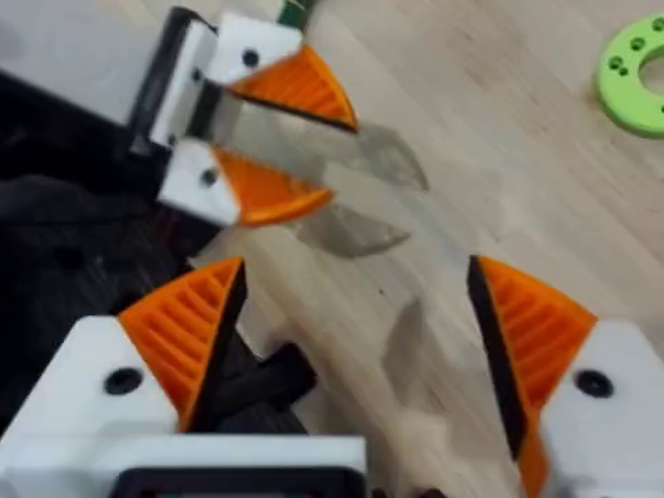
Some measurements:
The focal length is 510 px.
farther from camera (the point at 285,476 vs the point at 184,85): point at 184,85
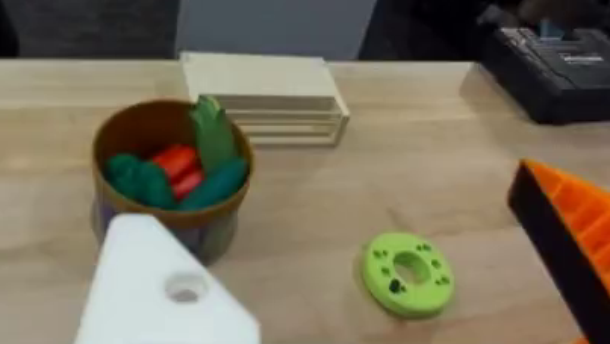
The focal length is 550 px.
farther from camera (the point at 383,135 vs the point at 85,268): point at 383,135
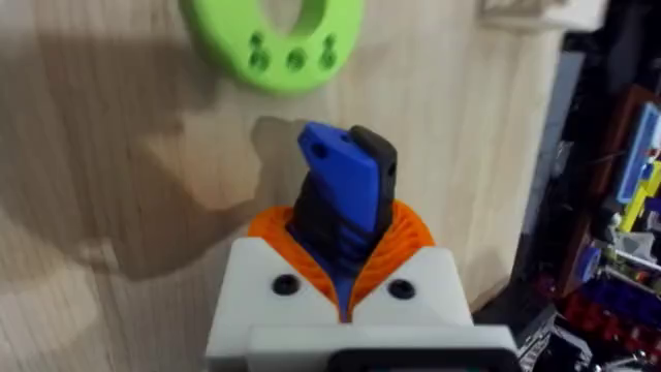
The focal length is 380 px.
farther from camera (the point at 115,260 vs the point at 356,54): point at 356,54
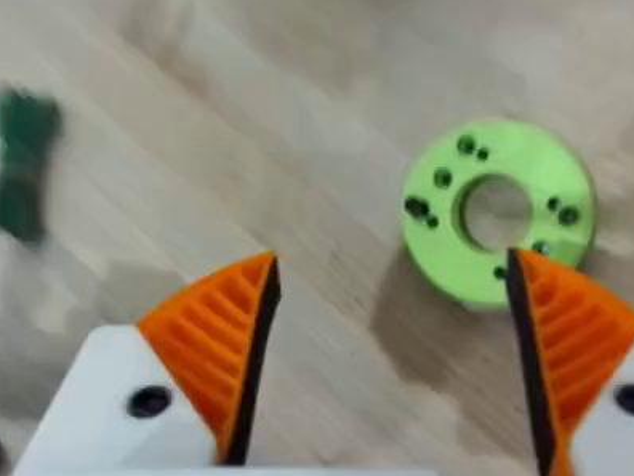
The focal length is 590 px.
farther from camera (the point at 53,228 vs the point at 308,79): point at 53,228
